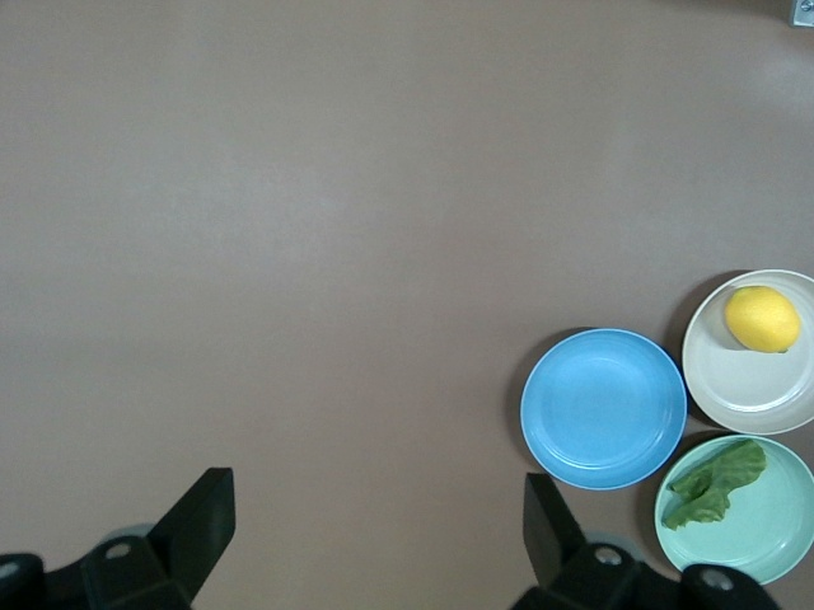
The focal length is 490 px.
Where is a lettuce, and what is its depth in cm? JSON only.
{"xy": [719, 483], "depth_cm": 60.0}
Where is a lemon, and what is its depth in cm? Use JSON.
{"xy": [762, 318], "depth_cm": 53.3}
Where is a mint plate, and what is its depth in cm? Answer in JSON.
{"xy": [765, 539], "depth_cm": 61.9}
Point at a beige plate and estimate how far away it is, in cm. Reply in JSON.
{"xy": [751, 386], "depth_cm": 59.9}
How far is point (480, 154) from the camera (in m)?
0.58
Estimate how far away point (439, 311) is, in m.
0.60
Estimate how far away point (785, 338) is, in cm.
53.3
